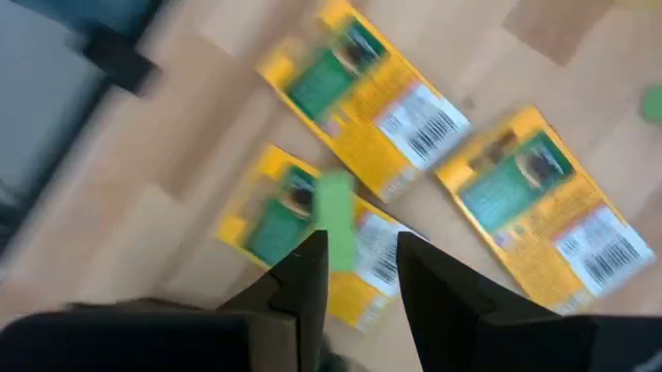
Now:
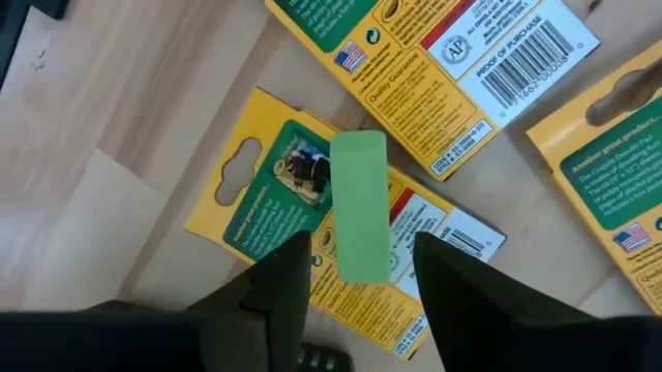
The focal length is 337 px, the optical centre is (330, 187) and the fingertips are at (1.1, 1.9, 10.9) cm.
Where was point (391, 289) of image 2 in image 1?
[354, 278]
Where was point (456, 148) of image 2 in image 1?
[397, 184]
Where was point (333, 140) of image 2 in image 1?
[320, 178]
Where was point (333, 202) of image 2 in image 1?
[319, 217]
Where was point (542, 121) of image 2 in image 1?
[444, 167]
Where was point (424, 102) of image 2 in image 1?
[376, 156]
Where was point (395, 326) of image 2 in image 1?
[357, 306]
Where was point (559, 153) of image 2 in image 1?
[455, 186]
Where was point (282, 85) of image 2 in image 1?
[287, 143]
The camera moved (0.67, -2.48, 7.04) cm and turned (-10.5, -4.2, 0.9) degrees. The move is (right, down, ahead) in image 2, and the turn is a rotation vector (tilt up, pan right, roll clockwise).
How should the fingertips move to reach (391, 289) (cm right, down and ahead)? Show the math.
Match in image 1: (354, 278)
Lens distortion: small
With the camera's turn undone = (354, 278) rotated by (10.5, 4.2, -0.9) degrees = (379, 214)
Disparity in y = 214 - 289 = -75 px
Pixels from centre = 214 - 187 = 27 px
Depth = (focal length * move down - pixels from centre * move ahead) / disparity = (337 * (-2.48) - 27 * 7.04) / (-75) = (-835.76 - 190.08) / (-75) = -1025.84 / (-75) = 13.7 cm
Right of the camera = (x - centre x) * depth / focal length = (391 - 330) * 13.7 / 337 = 2.5 cm
Down from the camera = (y - centre y) * depth / focal length = (289 - 187) * 13.7 / 337 = 4.1 cm
From the fingertips = (right, down, depth) - fingertips = (2.5, 4.1, 13.7) - (1.1, 1.9, 10.9) = (1.4, 2.2, 2.8) cm
Is that point where the fingertips would close? no
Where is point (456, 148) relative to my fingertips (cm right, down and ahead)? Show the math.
Match in image 1: (397, 184)
Lens distortion: small
With the camera's turn undone = (397, 184) rotated by (10.5, 4.2, -0.9) degrees = (424, 119)
Disparity in x = 424 - 456 = -32 px
Pixels from centre = 424 - 330 = 94 px
Depth = (focal length * move right - pixels from centre * move ahead) / disparity = (337 * 0.67 - 94 * 7.04) / (-32) = (225.79 - 661.76) / (-32) = -435.97 / (-32) = 13.6 cm
Right of the camera = (x - centre x) * depth / focal length = (456 - 330) * 13.6 / 337 = 5.1 cm
Down from the camera = (y - centre y) * depth / focal length = (148 - 187) * 13.6 / 337 = -1.6 cm
From the fingertips = (right, down, depth) - fingertips = (5.1, -1.6, 13.6) - (1.1, 1.9, 10.9) = (4.0, -3.5, 2.7) cm
Is that point where the fingertips would close? no
